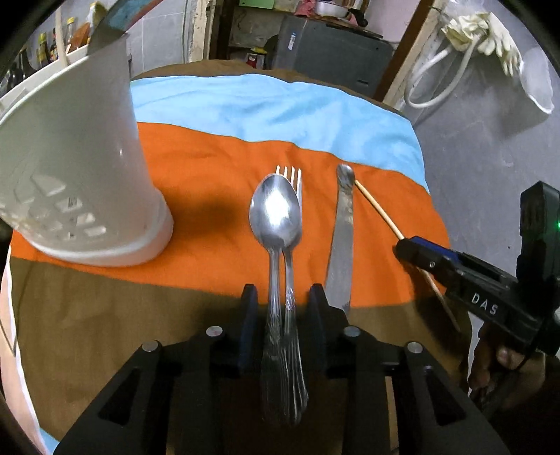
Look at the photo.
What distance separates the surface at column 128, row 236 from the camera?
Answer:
10.0 centimeters
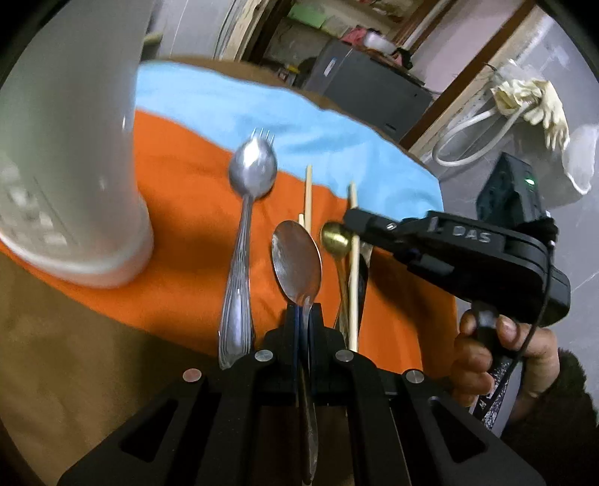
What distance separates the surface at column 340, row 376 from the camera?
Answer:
7.1 centimeters
